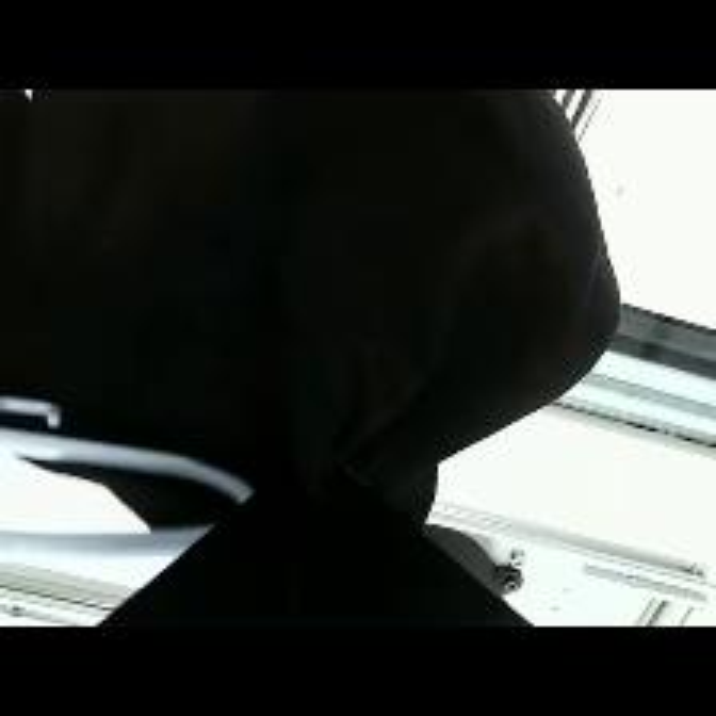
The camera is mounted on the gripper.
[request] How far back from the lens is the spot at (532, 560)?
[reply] 46.7 centimeters.
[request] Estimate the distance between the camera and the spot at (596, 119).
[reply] 34.6 centimeters.
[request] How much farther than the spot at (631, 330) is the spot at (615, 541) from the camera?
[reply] 6.6 centimeters.
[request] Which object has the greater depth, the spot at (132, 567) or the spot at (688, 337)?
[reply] The spot at (132, 567).
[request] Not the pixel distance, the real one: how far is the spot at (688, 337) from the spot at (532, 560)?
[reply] 16.6 centimeters.
